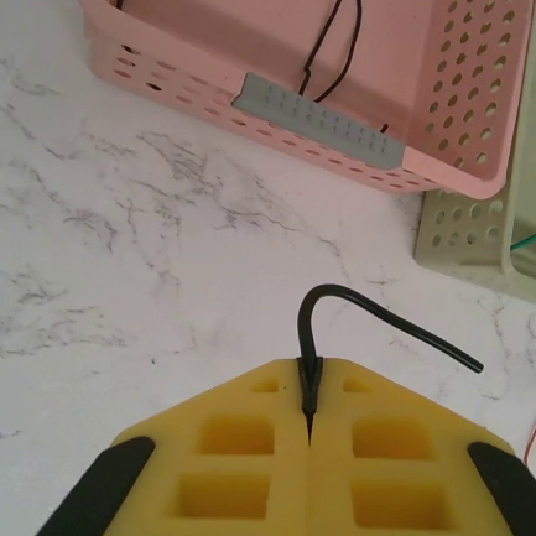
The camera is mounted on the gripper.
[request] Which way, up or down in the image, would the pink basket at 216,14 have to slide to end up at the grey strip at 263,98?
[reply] down
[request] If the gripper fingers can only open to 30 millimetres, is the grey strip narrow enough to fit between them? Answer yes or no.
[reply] yes
